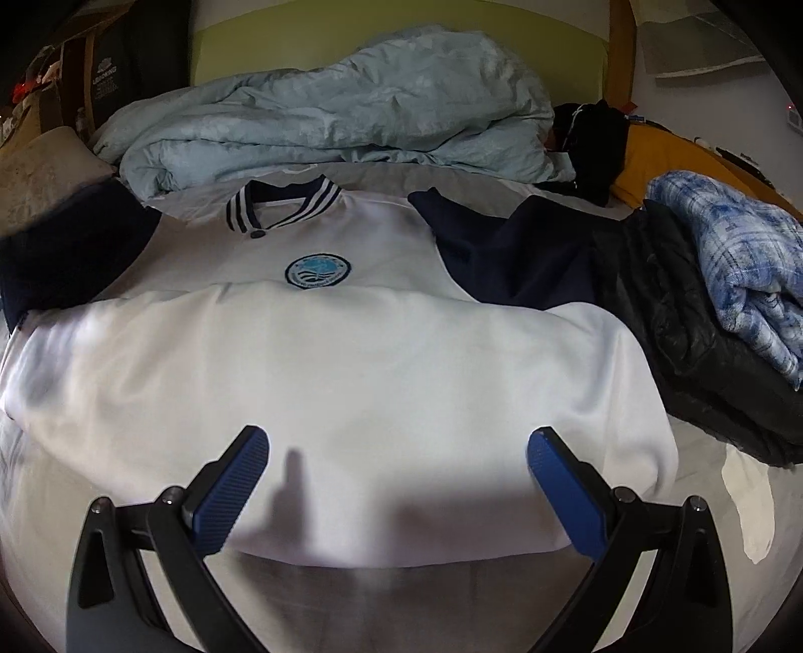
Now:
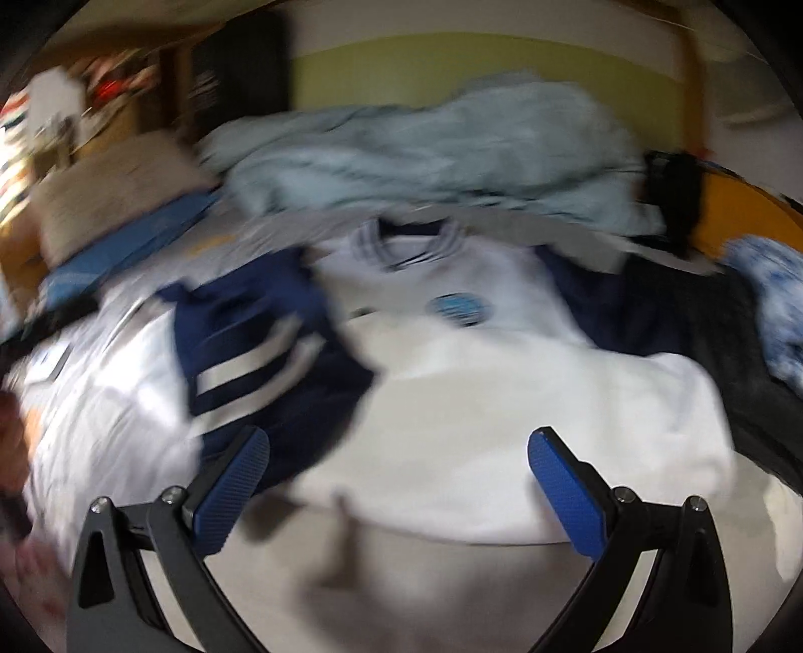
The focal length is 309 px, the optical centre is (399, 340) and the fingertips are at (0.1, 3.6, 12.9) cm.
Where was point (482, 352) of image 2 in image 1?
[321, 318]
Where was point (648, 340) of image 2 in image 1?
[551, 289]
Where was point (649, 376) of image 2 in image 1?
[549, 334]
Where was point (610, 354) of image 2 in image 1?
[494, 308]
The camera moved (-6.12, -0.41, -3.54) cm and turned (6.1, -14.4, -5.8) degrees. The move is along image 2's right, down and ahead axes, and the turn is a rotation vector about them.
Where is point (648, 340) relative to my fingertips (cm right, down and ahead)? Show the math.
In image 1: (551, 289)
Lens distortion: too large to triangulate
Depth ≈ 21.8 cm
Right of the camera ≈ 23.3 cm
Down from the camera ≈ 0.0 cm
Offset = (right, down, depth) - fingertips = (23.3, 0.0, 21.8) - (0.1, 3.6, 12.9) = (23.2, -3.6, 8.9) cm
Between the fingers? no
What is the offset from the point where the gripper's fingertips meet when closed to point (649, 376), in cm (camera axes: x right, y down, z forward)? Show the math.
In image 1: (549, 334)
Lens distortion: too large to triangulate
Depth ≈ 16.5 cm
Right of the camera ≈ 17.9 cm
Down from the camera ≈ 2.6 cm
Offset = (right, down, depth) - fingertips = (17.9, 2.6, 16.5) - (0.1, 3.6, 12.9) = (17.8, -1.0, 3.6) cm
Between the fingers? no
